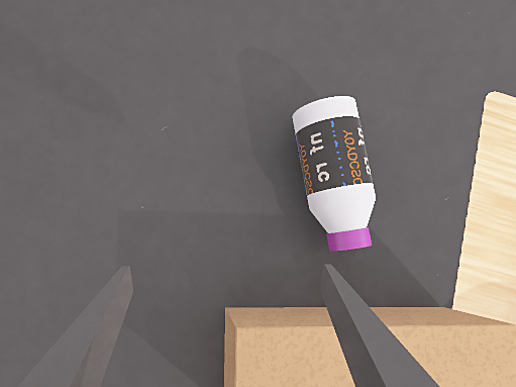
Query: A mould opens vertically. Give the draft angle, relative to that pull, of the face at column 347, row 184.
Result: ~80 degrees
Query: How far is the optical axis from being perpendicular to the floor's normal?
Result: ~76 degrees
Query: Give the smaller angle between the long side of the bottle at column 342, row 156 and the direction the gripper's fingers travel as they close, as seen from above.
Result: ~81 degrees
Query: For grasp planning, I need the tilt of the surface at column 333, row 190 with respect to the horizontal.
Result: ~34 degrees
